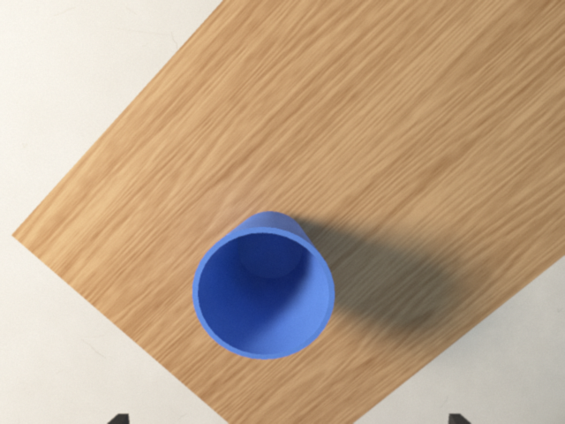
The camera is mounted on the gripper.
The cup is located 16.9 cm from the end effector's fingertips.
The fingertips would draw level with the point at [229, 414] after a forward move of 18.4 cm.
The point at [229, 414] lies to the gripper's left.
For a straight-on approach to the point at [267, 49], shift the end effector 1.3 cm to the left and 13.3 cm up.
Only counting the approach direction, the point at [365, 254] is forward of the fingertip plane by 18.4 cm.
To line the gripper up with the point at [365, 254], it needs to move 5.9 cm to the right.
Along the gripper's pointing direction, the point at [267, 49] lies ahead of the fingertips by 18.6 cm.
